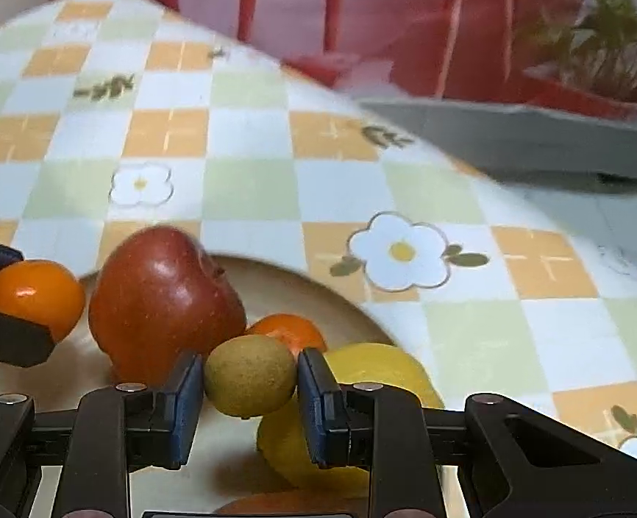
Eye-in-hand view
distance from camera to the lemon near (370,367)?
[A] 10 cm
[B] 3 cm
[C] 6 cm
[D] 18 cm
D

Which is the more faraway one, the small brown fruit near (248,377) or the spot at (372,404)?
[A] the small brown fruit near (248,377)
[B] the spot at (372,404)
A

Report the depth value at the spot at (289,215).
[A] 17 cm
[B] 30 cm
B

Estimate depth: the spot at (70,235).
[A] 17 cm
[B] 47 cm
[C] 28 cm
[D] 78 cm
C

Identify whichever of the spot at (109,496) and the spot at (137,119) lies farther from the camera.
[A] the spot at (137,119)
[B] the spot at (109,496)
A

